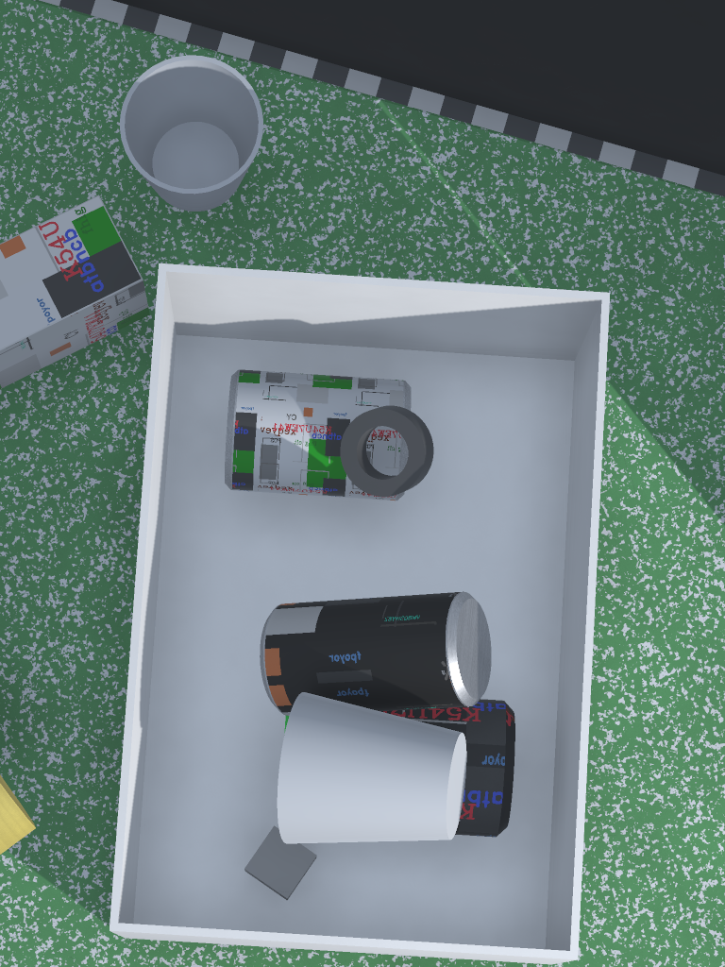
Query: distance from camera to the cube at (280, 864)? Measure in meters. Just the number.
Result: 1.84
Query: What distance is point (286, 566) from the camera at? Measure in meters. Just the number.
Result: 1.90
Query: How far is the can at (307, 432) from where the picture was taken? Measure in meters. Just the number.
Result: 1.84
Query: please estimate depth for the cup at (367, 775)
Measure in meters. Just the number.
Result: 1.71
Query: Please tell me the depth of point (712, 856) as seen from the camera. Measure in meters. Just the number.
Result: 1.88
